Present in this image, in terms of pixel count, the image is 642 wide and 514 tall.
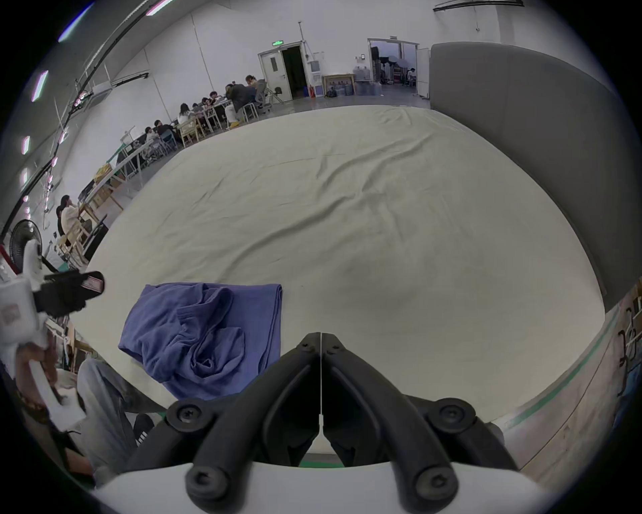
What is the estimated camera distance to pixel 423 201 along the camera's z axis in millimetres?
324

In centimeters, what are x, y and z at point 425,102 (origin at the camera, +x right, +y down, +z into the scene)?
(299.4, -440.4, 370.3)

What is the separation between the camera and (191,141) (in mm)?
4004

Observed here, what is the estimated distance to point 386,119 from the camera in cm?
69.0

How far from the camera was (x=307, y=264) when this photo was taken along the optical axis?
0.905 feet

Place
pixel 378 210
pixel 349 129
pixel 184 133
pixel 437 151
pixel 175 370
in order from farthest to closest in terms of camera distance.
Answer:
pixel 184 133, pixel 349 129, pixel 437 151, pixel 378 210, pixel 175 370

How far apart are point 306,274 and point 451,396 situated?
0.246 metres

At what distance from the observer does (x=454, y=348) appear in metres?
0.175

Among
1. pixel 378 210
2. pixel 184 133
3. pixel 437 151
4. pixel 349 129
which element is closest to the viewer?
pixel 378 210

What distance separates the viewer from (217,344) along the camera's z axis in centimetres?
21.5

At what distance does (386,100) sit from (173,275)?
5.941 meters

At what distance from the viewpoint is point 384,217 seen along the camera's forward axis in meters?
0.311

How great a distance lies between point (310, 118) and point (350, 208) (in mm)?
824

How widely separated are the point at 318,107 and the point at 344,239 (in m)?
5.009

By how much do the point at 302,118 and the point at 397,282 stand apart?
100.7 centimetres

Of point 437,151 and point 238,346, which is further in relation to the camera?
point 437,151

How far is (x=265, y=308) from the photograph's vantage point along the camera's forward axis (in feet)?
0.797

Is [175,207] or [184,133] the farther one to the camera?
[184,133]

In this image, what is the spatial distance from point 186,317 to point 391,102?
18.563ft

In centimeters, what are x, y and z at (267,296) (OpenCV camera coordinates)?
(-7.4, 5.4, 25.2)

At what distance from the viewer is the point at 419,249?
26.3cm

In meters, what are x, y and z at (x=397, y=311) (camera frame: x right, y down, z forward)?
(0.093, 0.067, 0.217)

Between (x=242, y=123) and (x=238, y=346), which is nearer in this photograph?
(x=238, y=346)
